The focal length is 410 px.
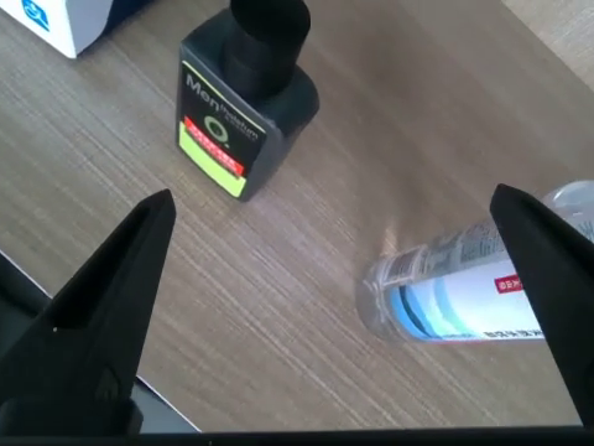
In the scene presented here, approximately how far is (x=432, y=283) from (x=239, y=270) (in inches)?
4.74

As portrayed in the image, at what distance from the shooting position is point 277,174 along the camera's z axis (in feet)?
0.942

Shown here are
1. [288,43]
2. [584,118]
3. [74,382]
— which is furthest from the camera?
[584,118]

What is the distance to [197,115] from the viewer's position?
21.4 cm

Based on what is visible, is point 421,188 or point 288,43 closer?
point 288,43

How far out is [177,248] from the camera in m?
0.253

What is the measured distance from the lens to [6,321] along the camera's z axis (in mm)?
720

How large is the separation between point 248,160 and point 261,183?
3.4 centimetres

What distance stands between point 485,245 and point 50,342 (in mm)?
160

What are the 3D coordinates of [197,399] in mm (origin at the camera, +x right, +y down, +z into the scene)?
(-58, 103, 235)

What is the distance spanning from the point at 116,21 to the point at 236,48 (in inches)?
6.33

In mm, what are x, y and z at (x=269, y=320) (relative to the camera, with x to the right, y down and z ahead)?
(-17, 62, 257)

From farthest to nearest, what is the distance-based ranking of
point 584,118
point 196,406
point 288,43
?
point 584,118, point 196,406, point 288,43

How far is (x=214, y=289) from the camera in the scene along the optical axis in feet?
0.831

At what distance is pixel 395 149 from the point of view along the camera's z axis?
32.1 cm

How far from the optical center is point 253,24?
0.505ft

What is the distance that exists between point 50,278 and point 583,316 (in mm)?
244

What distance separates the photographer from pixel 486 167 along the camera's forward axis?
345 mm

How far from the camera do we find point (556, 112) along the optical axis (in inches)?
15.15

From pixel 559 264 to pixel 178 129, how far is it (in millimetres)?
216

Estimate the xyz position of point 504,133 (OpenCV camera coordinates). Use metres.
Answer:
(0.186, -0.081, 0.360)

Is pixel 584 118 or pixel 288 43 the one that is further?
pixel 584 118

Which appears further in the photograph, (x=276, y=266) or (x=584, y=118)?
(x=584, y=118)
